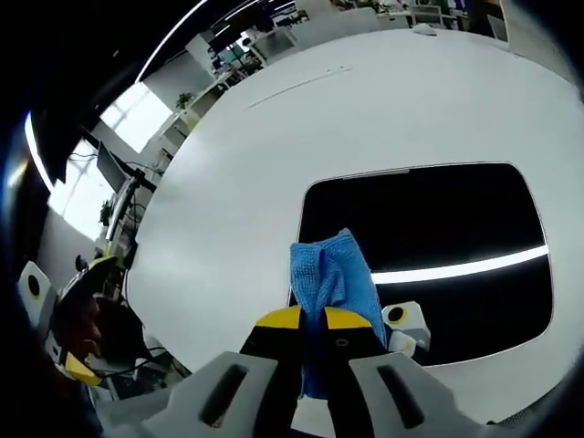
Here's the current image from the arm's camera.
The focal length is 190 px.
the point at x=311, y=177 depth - 7.9 inches
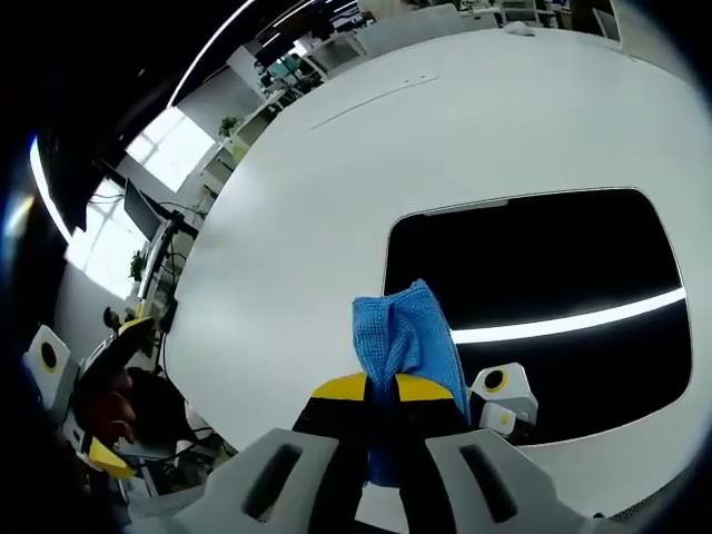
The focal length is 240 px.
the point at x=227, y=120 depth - 120.8 inches
